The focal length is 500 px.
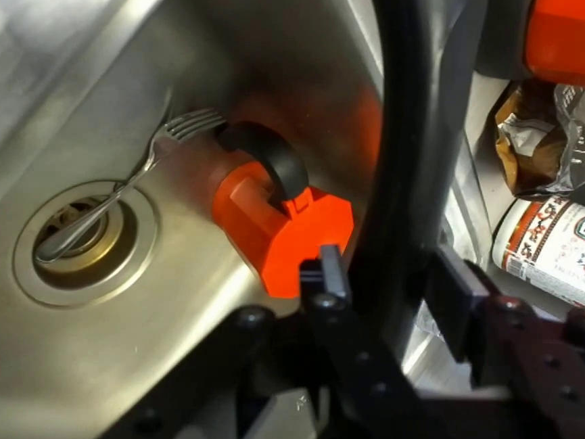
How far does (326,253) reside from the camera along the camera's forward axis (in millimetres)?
161

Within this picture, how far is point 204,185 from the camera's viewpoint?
43.8 cm

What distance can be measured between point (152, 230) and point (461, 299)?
0.34 meters

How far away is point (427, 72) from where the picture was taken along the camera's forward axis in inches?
5.06

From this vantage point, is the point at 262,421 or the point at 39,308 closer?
the point at 262,421

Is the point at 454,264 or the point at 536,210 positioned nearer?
the point at 454,264

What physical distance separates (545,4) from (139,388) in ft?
1.58

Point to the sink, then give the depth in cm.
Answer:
(184,261), 47.1 cm

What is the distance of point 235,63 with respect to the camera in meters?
0.34

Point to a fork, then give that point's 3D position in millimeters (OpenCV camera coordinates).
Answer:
(111, 200), at (-141, -15, 387)

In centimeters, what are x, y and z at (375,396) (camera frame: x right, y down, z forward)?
(1.5, 3.2, 8.8)

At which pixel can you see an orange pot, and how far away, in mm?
(294, 233), 401 mm

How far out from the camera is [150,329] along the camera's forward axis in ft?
1.59

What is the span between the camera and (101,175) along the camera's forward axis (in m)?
0.37

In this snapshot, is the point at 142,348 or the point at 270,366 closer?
the point at 270,366

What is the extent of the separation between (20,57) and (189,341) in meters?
0.43

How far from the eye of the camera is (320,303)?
0.419ft

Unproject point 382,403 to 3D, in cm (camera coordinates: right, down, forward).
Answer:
(1.6, 3.2, 8.6)

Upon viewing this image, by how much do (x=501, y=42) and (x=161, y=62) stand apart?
0.20 meters

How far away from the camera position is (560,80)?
0.905 feet
